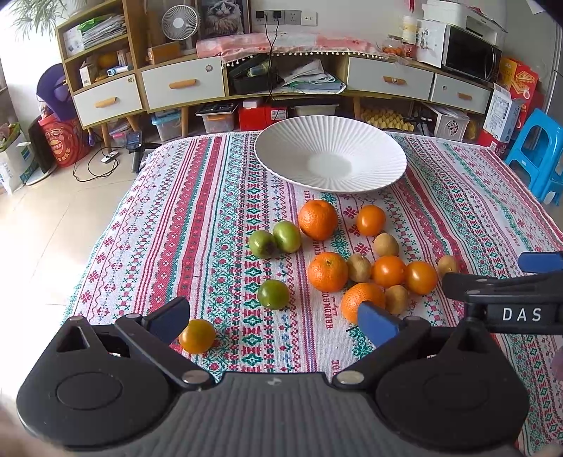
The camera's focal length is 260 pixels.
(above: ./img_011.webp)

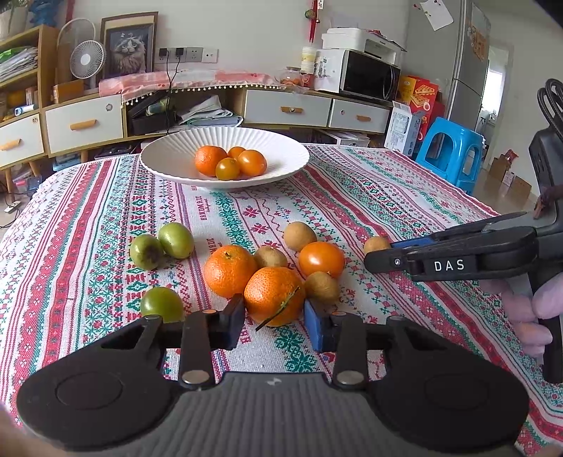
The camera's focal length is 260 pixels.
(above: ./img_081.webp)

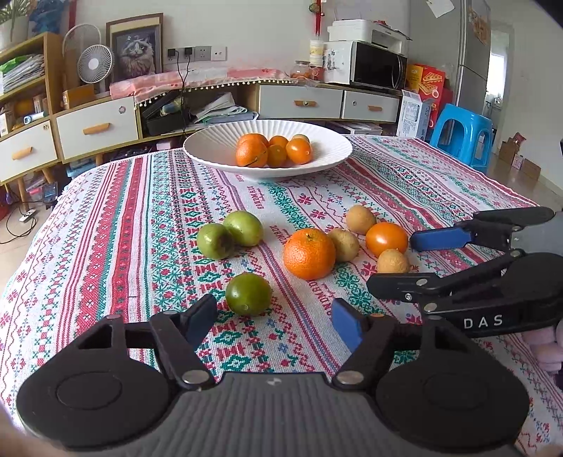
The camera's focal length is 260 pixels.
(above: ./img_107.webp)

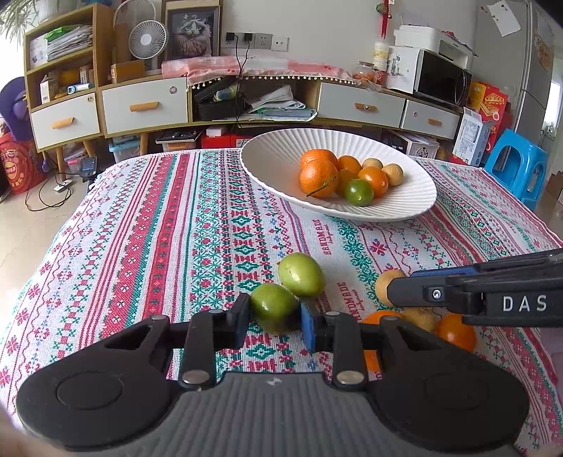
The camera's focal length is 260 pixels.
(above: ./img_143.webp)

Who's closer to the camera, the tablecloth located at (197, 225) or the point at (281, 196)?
The point at (281, 196)
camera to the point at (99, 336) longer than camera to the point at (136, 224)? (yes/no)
No
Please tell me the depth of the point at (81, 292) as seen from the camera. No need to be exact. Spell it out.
Fourteen centimetres
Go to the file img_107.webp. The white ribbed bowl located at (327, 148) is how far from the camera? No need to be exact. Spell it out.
Twenty-eight centimetres
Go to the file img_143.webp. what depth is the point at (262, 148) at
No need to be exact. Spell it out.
Twenty-four centimetres
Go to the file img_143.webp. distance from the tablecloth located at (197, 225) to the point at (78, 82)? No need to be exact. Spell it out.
One hundred one centimetres
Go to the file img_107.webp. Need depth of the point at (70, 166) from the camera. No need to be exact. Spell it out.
Seventy-four centimetres
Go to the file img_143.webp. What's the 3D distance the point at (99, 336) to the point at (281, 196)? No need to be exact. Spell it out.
Fourteen centimetres
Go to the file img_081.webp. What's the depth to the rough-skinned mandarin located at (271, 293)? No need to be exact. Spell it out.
Twelve centimetres
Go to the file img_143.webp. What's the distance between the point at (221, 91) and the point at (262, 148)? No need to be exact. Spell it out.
Sixty-seven centimetres
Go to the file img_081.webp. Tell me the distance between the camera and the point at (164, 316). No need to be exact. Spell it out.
Twelve centimetres
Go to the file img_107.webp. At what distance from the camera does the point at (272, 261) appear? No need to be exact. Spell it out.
Seventeen centimetres
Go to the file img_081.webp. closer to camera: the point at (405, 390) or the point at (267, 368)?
The point at (405, 390)
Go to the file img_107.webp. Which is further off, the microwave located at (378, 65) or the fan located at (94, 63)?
The microwave
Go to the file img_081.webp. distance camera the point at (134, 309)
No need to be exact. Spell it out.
Thirteen centimetres
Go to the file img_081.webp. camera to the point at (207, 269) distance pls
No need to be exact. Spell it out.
Fifteen centimetres
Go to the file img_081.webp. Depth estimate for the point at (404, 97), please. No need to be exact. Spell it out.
One hundred eighteen centimetres
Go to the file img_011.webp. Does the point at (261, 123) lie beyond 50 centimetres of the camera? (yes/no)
Yes
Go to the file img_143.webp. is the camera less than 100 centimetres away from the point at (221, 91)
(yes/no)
Yes
